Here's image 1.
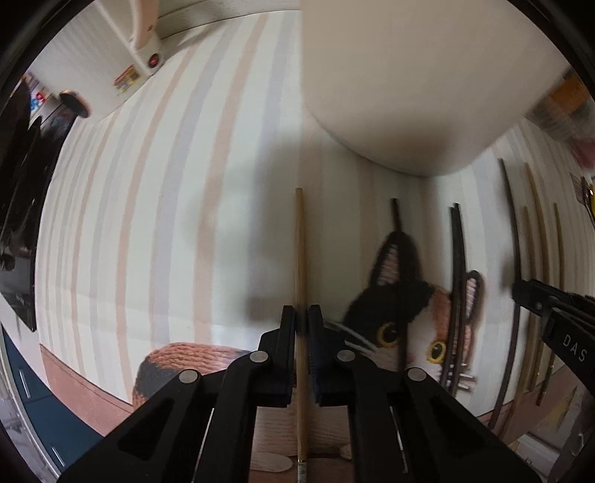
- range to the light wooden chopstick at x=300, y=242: 14.4 centimetres
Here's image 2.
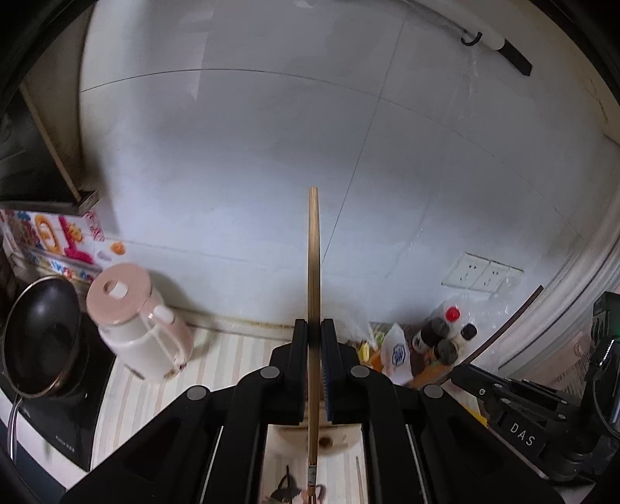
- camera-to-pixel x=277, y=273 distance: 42.7 centimetres
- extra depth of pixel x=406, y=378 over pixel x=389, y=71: 18.5 centimetres
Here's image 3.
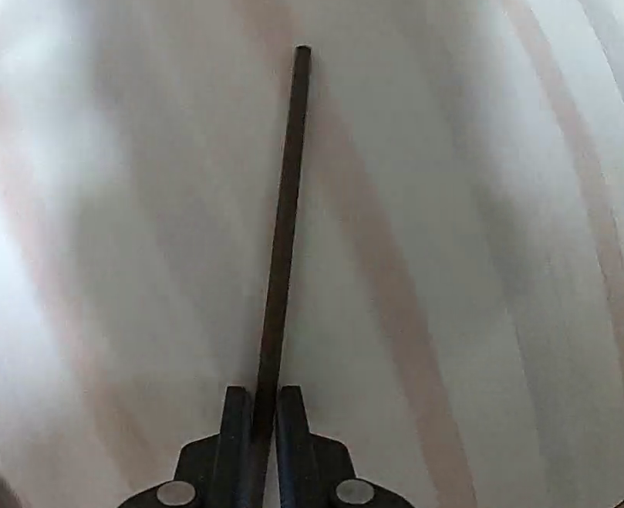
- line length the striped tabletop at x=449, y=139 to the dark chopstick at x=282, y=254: 6.2 centimetres
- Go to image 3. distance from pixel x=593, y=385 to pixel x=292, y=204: 12.5 centimetres
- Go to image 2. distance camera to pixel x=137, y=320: 28.2 centimetres
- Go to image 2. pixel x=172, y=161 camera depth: 26.9 centimetres
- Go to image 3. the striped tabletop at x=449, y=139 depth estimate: 13.8 centimetres
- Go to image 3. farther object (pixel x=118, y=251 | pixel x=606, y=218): pixel x=606, y=218
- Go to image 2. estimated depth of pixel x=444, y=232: 36.4 centimetres
